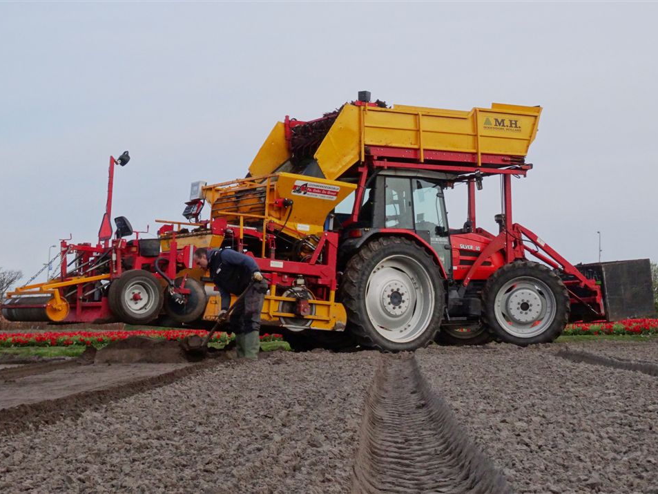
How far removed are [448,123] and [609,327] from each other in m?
8.38

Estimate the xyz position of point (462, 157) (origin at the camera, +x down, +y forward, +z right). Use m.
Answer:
(-1.38, 12.24, 2.06)

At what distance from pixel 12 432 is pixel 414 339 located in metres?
6.92

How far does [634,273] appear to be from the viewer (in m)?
13.2

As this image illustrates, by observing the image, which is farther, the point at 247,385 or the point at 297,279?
the point at 297,279

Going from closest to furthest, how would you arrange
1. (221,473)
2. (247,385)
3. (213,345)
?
(221,473), (247,385), (213,345)

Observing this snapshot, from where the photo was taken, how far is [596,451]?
4.10m

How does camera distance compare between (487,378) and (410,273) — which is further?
(410,273)

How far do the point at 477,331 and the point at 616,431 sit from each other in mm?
8710

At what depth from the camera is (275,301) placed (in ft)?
34.7

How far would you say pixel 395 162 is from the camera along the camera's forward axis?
11758mm

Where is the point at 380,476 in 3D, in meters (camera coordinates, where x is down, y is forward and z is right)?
(1.21, 4.20, 0.27)

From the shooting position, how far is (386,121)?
11618 mm

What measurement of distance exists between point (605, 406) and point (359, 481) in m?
2.37

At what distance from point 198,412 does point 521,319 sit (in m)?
7.70

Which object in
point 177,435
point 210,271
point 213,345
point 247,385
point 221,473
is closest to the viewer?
point 221,473

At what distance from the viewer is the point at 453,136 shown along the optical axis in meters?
12.2

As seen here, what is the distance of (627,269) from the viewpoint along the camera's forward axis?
13.2 metres

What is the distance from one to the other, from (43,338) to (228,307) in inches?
358

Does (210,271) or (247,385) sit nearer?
(247,385)

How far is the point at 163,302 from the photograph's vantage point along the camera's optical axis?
10319mm

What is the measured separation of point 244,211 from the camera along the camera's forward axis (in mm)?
11187

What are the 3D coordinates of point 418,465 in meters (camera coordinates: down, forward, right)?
(1.23, 4.46, 0.51)
